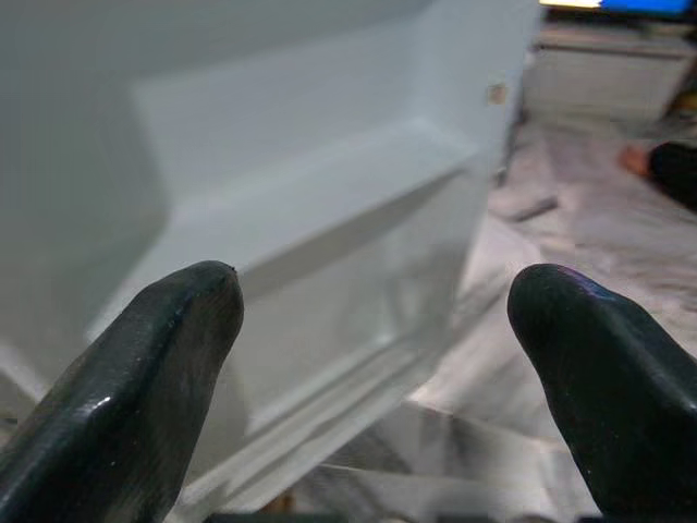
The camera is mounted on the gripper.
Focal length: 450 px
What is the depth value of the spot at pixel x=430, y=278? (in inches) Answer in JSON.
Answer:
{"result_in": 20.3}
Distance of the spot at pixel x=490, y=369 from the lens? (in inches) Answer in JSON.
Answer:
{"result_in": 37.4}
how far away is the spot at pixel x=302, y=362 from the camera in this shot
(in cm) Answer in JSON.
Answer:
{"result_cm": 53.6}
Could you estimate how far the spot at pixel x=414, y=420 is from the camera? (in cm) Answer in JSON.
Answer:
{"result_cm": 86.8}
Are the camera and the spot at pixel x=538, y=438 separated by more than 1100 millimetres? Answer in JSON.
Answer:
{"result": false}
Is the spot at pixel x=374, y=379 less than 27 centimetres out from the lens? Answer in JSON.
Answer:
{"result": false}
